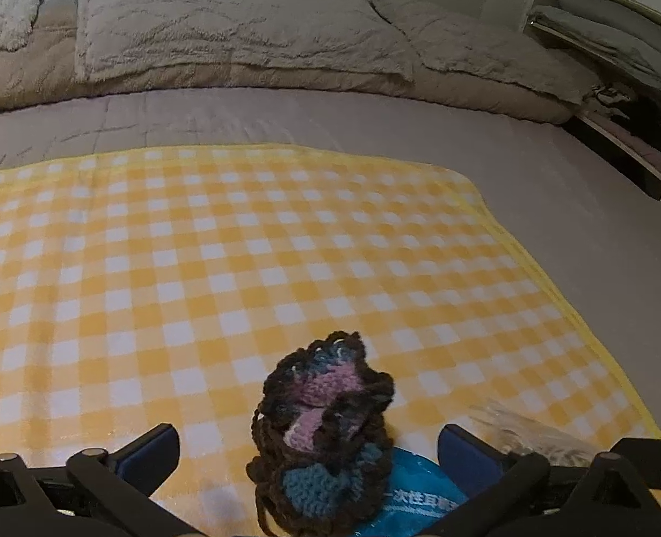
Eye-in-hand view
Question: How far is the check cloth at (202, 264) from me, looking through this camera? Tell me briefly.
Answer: 0.298 meters.

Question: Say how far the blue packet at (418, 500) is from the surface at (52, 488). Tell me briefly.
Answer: ~0.166 meters

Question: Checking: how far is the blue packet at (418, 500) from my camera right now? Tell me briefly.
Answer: Close to 0.172 meters.

